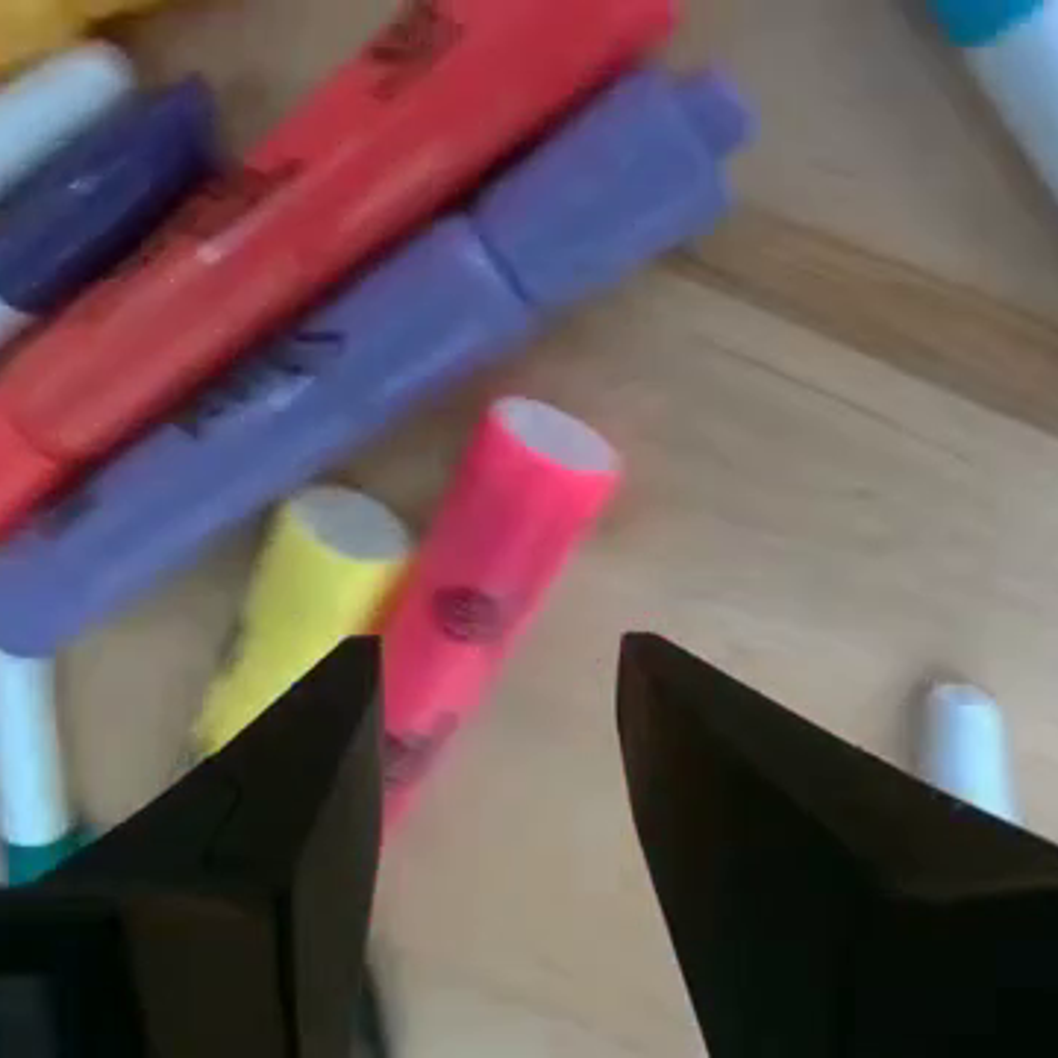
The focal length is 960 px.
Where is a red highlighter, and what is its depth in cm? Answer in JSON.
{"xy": [474, 72], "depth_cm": 9.5}
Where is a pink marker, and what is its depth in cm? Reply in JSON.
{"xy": [539, 471], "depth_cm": 11.3}
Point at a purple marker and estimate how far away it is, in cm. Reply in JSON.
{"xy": [618, 189], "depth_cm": 9.8}
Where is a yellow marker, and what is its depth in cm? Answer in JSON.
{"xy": [336, 548], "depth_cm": 12.3}
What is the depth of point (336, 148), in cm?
10.1
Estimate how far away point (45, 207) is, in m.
0.116
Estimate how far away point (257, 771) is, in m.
0.072
